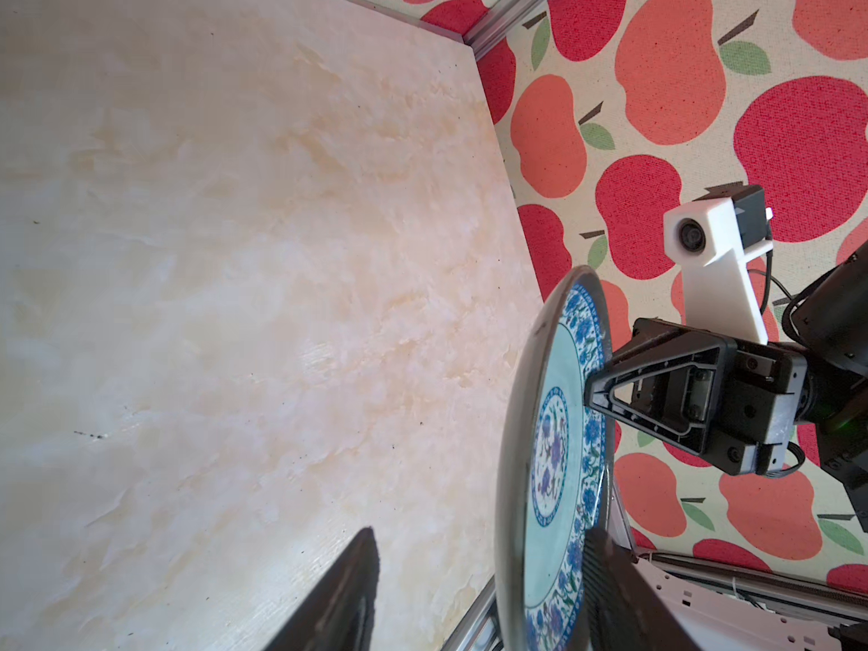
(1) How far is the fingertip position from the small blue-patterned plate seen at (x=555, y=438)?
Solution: roughly 91 mm
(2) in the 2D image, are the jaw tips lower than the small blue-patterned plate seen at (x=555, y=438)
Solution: yes
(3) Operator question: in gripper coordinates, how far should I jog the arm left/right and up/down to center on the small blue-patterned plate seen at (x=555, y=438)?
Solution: right: 36 mm and down: 35 mm
